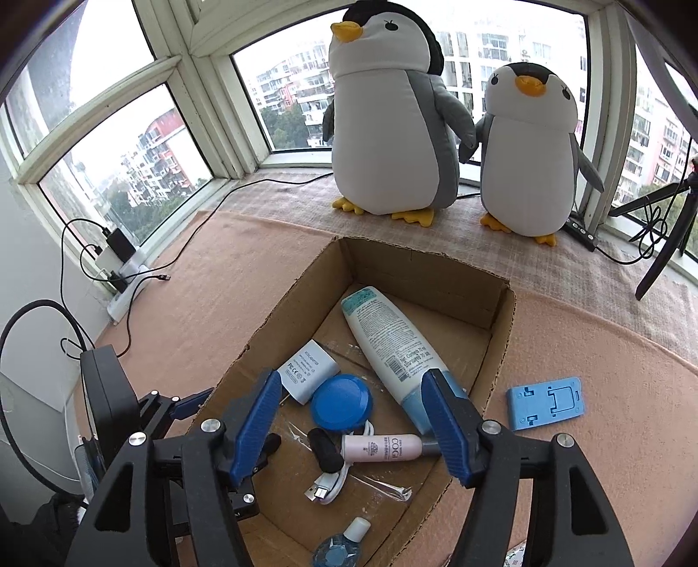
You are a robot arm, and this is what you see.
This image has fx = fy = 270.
(1) If I poke the power strip on its left side, will it slide toward the centre of the photo?
a. no
b. yes
Solution: b. yes
(2) Which horizontal direction in the image must a gripper holding the pink tube go to deliver it to the power strip, right or left?
a. right
b. left
Solution: b. left
(3) If someone wrongly assumed the pink tube and the power strip were equally far from the camera, would they underestimate or overestimate how big the power strip is compared with the pink tube?
a. underestimate
b. overestimate
Solution: a. underestimate
(4) If a fog effect that thickens with distance were added to this image, which of the power strip or the blue round lid would stay more clearly visible?
a. the blue round lid
b. the power strip
Solution: a. the blue round lid
(5) Would the blue phone stand at pixel <545, 401> be cut away before the middle if you cropped the photo bit by bit from its right side?
a. yes
b. no
Solution: a. yes
(6) If the camera pans steadily, which direction, left or right, makes the blue phone stand at pixel <545, 401> drop out of view soonest?
a. right
b. left
Solution: b. left
